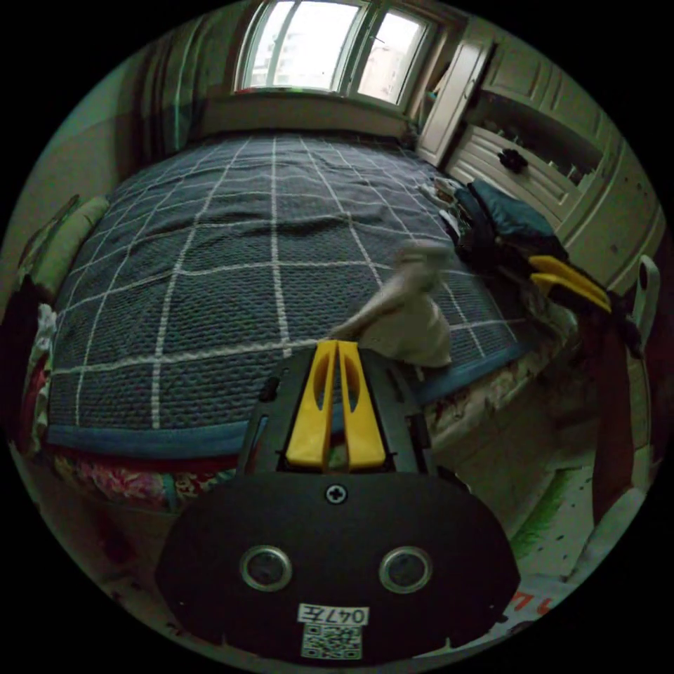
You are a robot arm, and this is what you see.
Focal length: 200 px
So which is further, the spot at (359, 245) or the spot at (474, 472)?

The spot at (474, 472) is deeper.

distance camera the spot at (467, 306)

Around 17.6 inches.

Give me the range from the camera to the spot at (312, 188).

Close to 22.6 inches.

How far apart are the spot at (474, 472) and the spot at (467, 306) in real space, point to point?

Approximately 37.9 inches.

